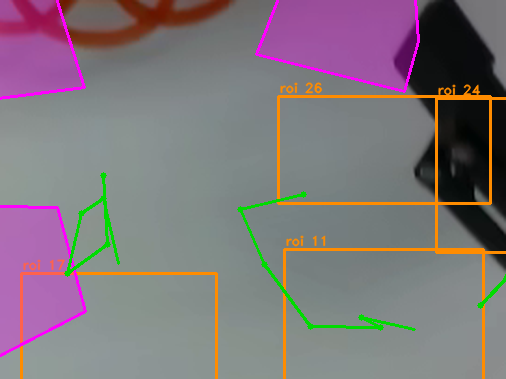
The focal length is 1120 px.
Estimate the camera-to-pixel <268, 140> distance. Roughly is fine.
37 cm.
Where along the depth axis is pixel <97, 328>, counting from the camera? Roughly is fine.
42 cm.
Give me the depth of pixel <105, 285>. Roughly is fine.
41 cm.
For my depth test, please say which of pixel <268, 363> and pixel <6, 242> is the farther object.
Pixel <268, 363>.
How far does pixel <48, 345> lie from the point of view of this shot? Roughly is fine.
42 cm.
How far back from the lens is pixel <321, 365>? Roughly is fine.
45 cm.
